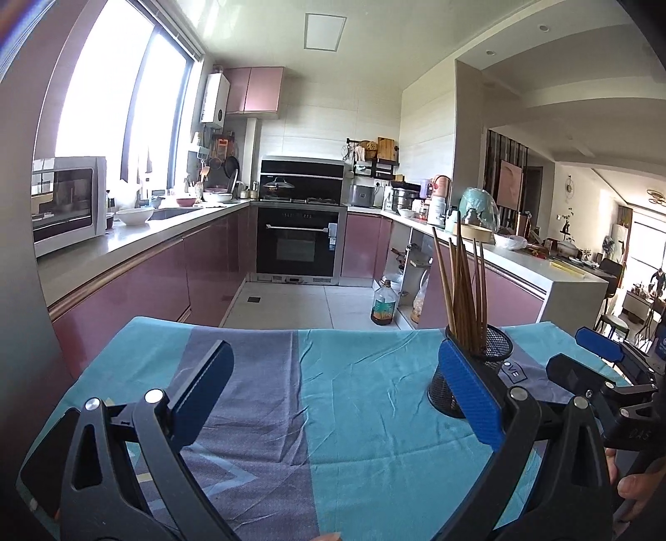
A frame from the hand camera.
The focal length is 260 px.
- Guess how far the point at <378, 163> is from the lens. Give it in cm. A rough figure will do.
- About 272 centimetres from the camera.
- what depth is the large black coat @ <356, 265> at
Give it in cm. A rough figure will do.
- There isn't a large black coat in this view.
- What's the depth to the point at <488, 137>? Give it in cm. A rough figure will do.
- Somewhere near 284 centimetres.
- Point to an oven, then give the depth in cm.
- <301, 245>, 240 centimetres
